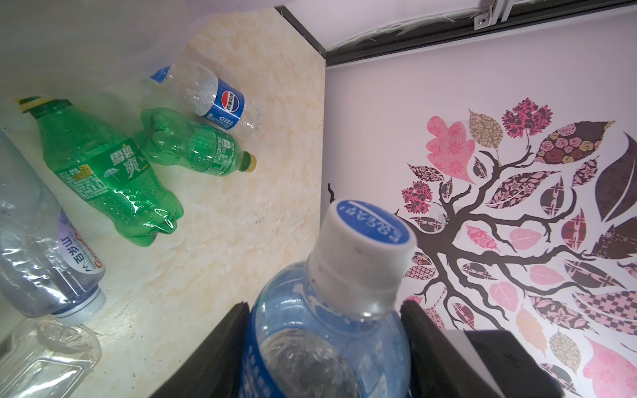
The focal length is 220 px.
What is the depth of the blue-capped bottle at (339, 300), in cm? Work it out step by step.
Physical size ≈ 4.8 cm
Edge pixels: (258, 297), (394, 303)
Size in pixels = √((394 − 258)² + (303 − 297)²) = 136 px
Distance = focal length × physical size / size in pixels = 220 × 4.8 / 136 = 7.8 cm
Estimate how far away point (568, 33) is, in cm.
46.9
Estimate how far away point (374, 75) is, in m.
0.658
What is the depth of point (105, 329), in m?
0.252
